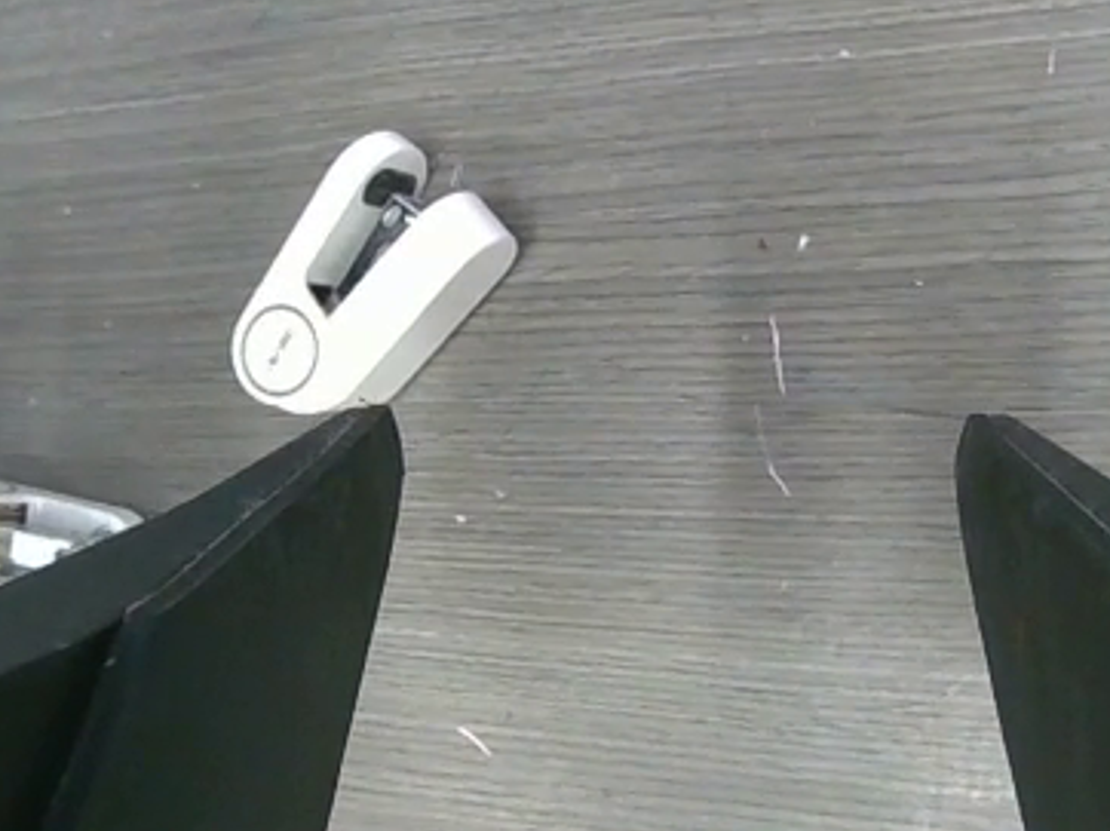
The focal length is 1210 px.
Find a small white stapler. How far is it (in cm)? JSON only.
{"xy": [384, 268], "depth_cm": 26.6}
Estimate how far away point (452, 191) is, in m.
0.290
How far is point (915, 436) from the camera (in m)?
0.249
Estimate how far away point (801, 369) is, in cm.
25.8
